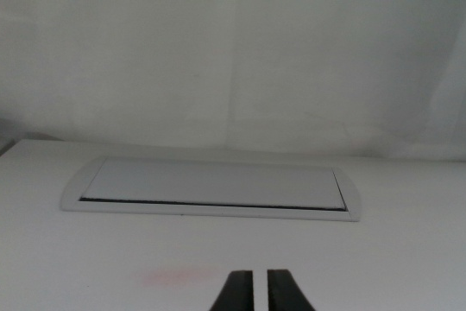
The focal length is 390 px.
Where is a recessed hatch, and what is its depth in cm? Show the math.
Location: (122, 185)
Edge pixels: (69, 183), (357, 193)
Apparent size = √((357 - 69)² + (193 - 183)²) = 288 px
Actual size ≈ 34.3 cm
Depth = focal length · actual size / apparent size = 390 · 34.3 / 288 = 46.4 cm
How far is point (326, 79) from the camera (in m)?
0.52
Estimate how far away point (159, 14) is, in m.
0.47
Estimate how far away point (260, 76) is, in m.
0.51
